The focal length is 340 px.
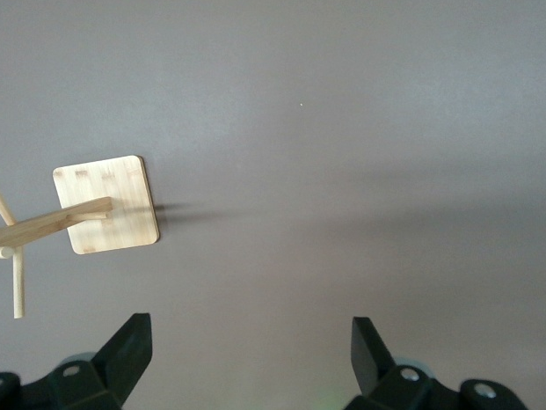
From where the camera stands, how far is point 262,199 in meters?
0.606

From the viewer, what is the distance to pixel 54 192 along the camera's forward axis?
2.014 ft

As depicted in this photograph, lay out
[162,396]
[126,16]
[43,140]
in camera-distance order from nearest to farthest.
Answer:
[126,16] → [43,140] → [162,396]

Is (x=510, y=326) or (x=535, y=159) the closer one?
(x=535, y=159)

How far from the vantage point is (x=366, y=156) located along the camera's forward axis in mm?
588

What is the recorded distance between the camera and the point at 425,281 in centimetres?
62.6

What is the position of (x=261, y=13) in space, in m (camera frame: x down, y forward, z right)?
(-0.310, 0.551, -0.019)

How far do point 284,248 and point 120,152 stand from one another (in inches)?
13.29

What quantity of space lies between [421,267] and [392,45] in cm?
38.8

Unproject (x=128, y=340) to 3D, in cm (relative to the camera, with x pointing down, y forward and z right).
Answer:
(5.2, 12.9, -5.5)

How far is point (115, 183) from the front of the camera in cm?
59.7

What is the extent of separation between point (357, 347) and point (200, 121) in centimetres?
51.2

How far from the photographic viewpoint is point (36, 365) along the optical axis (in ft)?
2.227

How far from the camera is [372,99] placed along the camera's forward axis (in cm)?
57.1

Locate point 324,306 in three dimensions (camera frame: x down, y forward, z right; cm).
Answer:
(19.1, 64.0, 9.8)

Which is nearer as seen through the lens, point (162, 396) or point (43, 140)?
point (43, 140)

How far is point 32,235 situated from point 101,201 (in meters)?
0.185

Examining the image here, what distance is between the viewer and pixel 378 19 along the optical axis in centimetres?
54.8

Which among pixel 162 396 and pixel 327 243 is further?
pixel 162 396

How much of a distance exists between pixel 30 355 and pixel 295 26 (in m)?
0.799

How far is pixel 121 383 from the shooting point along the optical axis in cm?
12.5

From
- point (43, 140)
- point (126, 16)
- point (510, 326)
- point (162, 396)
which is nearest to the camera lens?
point (126, 16)

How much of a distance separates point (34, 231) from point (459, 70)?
0.661m
